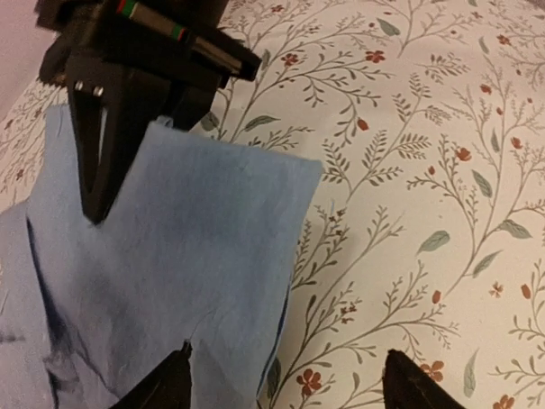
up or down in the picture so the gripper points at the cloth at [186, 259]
up
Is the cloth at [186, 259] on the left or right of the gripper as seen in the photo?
left
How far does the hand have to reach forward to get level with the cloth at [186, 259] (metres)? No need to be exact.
0.04 m
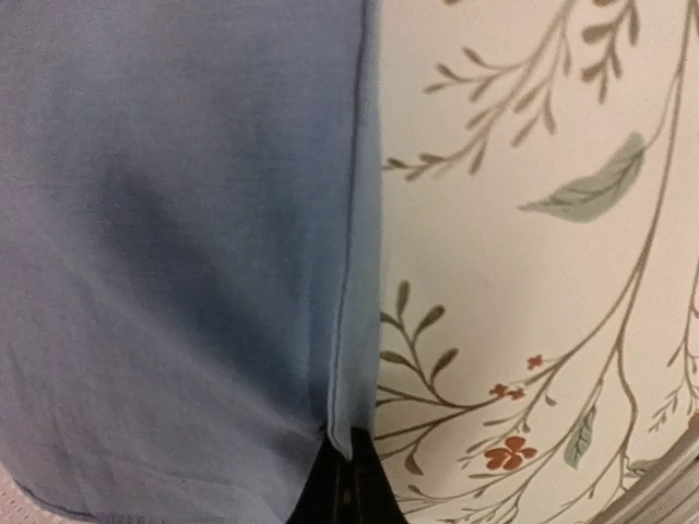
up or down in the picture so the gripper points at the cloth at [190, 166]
up
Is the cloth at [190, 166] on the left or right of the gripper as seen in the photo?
left
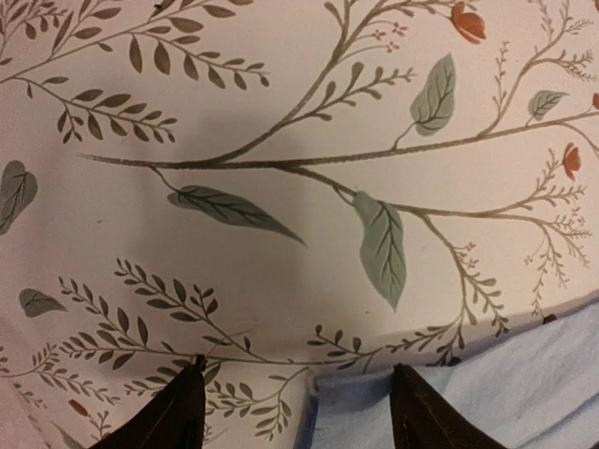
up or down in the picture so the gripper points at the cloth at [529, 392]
down
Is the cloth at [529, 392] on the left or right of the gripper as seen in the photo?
right
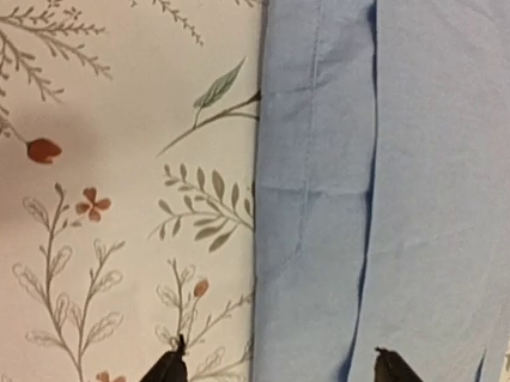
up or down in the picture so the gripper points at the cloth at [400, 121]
up
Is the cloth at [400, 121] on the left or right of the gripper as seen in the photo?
right
